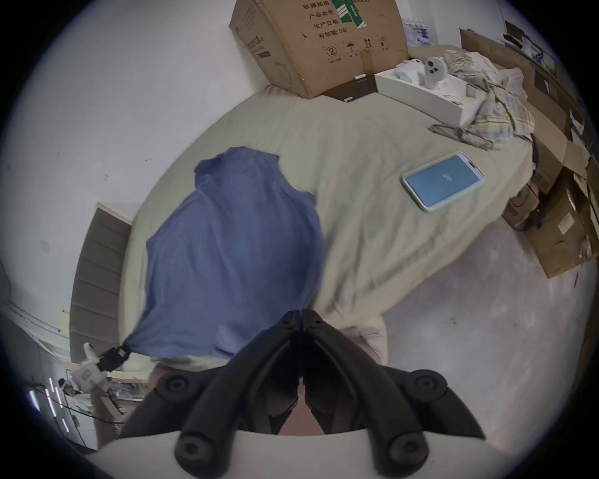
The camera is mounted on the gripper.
Tell me the depth offset from the point at 401,175 to the point at 183,337. -> 43 mm
distance from camera to the point at 310,241? -> 281 mm
Please tell me the depth of the point at 332,89 as seen from the camera. -> 474 mm
What's the camera depth reading for the point at 338,182? -> 304 mm
What's the range from the camera to the point at 183,226? -> 481 mm
